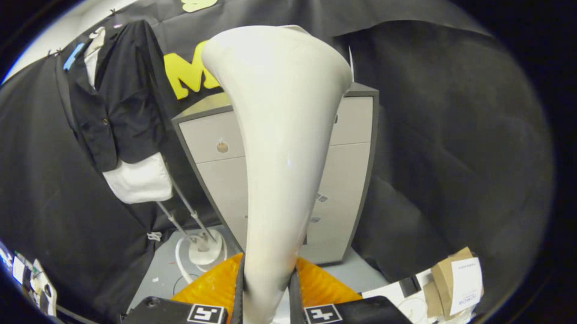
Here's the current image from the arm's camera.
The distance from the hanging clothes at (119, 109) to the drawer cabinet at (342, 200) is 80.7 centimetres.
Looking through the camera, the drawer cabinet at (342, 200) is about 61.8 centimetres away.
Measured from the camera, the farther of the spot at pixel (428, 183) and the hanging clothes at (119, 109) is the spot at pixel (428, 183).
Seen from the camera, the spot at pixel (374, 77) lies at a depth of 70.1 centimetres.
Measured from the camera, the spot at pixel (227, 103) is 44.0 centimetres away.
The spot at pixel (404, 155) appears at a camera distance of 71.3 centimetres.
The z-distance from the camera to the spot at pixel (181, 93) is 81.1 centimetres.
